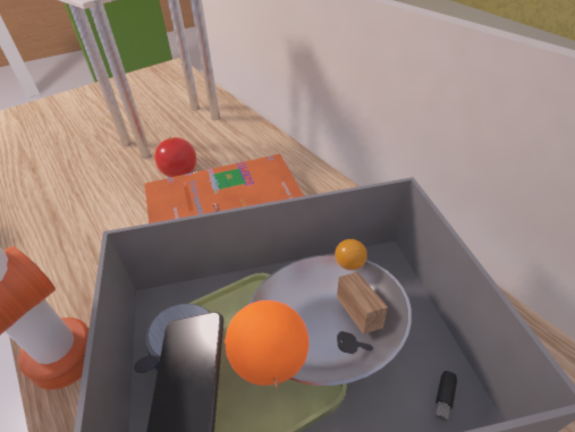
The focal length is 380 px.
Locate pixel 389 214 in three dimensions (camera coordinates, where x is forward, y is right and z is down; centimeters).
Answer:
(54.9, 14.3, -0.1)

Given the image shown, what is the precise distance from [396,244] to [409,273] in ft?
0.186

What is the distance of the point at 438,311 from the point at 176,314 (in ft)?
1.084

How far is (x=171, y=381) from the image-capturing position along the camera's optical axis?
1.227 ft

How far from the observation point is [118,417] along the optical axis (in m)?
0.374

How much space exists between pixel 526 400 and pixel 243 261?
1.162 feet

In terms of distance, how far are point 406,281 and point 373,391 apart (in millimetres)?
166

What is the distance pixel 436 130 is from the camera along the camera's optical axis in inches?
24.31

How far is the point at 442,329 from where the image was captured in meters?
0.483

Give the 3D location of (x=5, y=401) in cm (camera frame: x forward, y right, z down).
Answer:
(105.1, -82.0, 54.1)

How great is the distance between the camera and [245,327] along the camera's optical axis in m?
0.338

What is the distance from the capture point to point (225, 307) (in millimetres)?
505

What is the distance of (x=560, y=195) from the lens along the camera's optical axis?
50.4 centimetres

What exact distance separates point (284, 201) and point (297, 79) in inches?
18.38

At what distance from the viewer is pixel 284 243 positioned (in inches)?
21.13

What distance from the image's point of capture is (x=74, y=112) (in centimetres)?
92.5

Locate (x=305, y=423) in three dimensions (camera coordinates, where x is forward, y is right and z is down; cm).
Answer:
(39.0, 1.9, 21.5)

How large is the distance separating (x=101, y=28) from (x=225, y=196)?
0.327m
